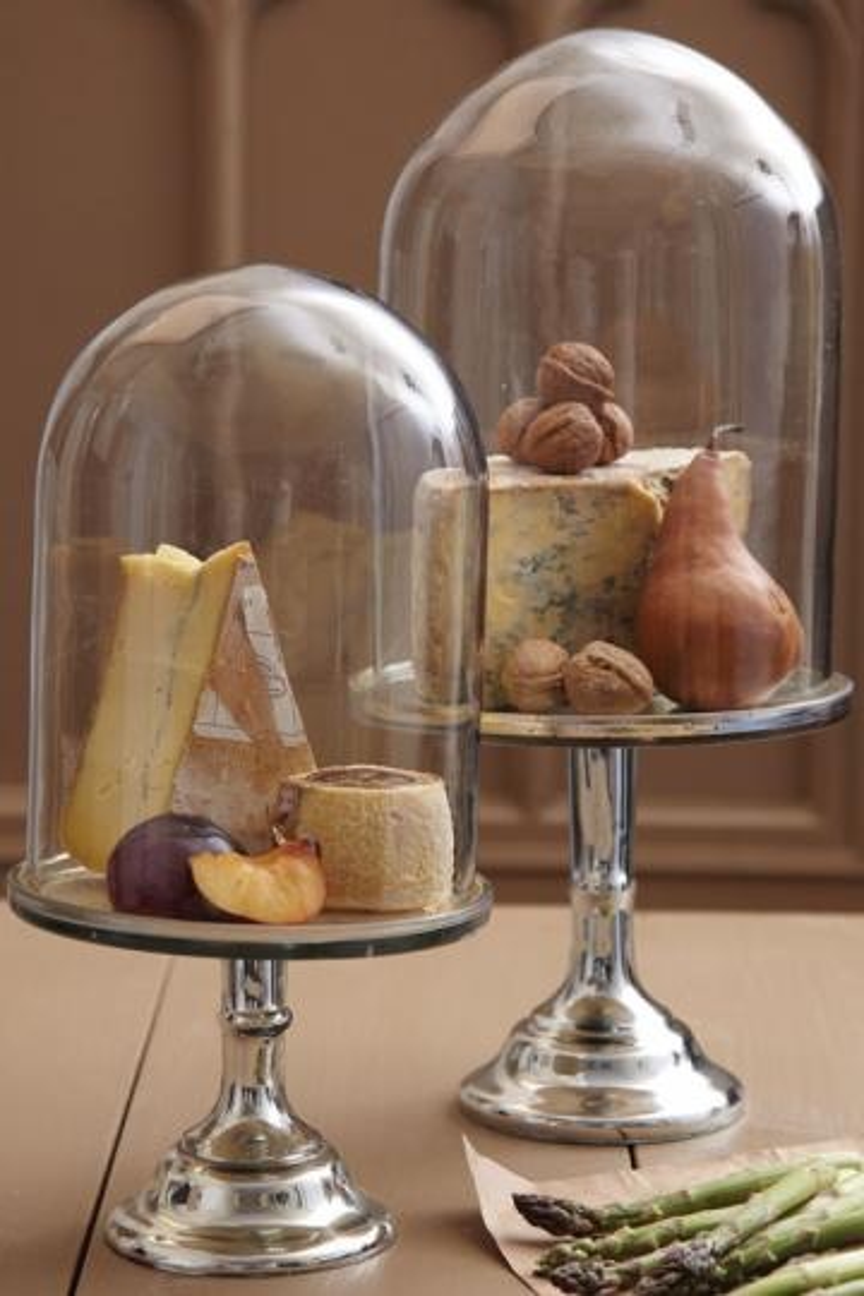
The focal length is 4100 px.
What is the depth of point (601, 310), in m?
1.886
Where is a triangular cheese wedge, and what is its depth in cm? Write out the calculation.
Position in the image: (188, 706)
Opposite edges: (104, 867), (231, 546)
Apparent size = √((231 − 104)² + (867 − 546)²) = 345 px
Actual size ≈ 13.3 cm
Depth = focal length × actual size / apparent size = 4100 × 13.3 / 345 = 158.1 cm
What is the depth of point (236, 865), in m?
1.511
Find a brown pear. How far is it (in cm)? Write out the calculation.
Position in the image: (711, 603)
Opposite edges: (690, 464), (730, 706)
Apparent size = √((730 − 690)² + (706 − 464)²) = 245 px
Actual size ≈ 10.6 cm
Depth = focal length × actual size / apparent size = 4100 × 10.6 / 245 = 177.4 cm
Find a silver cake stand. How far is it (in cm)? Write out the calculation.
Position in the image: (601, 992)
Opposite edges: (577, 1141), (668, 709)
Apparent size = √((668 − 577)² + (1141 − 709)²) = 441 px
Actual size ≈ 19.7 cm
Depth = focal length × actual size / apparent size = 4100 × 19.7 / 441 = 183.2 cm
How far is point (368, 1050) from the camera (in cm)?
186.7
